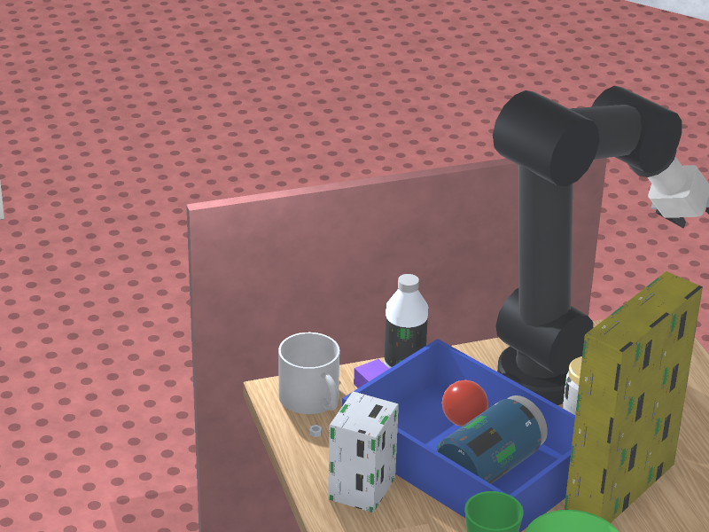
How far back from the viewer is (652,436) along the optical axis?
2285 mm

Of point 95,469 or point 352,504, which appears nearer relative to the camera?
point 352,504

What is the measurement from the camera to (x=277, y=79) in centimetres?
495.9

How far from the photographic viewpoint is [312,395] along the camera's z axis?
2447 millimetres

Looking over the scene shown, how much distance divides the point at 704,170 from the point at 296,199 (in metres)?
2.11

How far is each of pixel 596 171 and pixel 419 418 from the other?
65.6 cm

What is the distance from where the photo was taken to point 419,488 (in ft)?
7.66

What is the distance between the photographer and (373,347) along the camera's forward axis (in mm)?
2950

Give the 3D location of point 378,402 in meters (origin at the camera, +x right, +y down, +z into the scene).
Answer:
(0.032, 0.182, 2.281)

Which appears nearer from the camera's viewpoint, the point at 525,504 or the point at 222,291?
the point at 525,504

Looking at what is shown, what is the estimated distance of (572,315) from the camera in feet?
7.99

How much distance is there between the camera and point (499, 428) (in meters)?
2.31

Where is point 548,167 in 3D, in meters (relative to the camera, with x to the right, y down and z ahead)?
(0.252, -0.129, 2.231)

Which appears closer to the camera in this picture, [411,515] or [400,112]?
[411,515]

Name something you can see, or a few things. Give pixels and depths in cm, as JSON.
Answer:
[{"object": "jar", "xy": [497, 438], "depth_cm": 230.0}]

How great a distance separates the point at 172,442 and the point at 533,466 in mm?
1363

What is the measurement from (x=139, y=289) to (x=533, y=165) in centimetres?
195.3

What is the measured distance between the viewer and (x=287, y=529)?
311.9 centimetres
